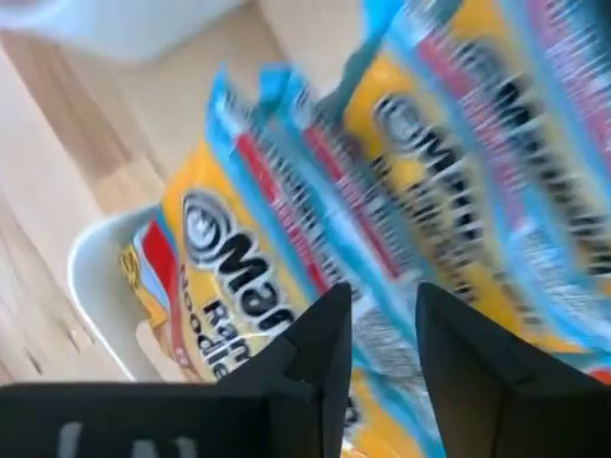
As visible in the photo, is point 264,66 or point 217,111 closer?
point 217,111

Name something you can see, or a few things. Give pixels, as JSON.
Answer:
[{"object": "blue packets", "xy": [443, 216]}]

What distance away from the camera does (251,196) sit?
11.5 centimetres

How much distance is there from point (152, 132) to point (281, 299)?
0.513 feet

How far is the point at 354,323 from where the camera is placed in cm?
12.0

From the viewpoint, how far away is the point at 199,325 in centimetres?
12.8

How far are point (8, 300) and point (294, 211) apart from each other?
0.22 m

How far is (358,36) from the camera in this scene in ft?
0.71

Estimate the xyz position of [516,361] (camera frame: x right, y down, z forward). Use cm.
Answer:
(3.3, 2.1, 6.2)

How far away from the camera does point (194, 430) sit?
0.04 meters

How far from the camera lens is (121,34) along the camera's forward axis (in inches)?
7.66

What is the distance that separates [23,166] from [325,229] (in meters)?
0.20

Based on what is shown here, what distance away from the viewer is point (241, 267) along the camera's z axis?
0.12 meters

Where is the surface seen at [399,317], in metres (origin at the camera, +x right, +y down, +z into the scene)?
(0.029, 0.027, 0.123)

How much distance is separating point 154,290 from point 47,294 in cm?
14.2

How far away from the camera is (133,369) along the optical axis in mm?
248

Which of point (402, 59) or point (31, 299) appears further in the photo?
point (31, 299)
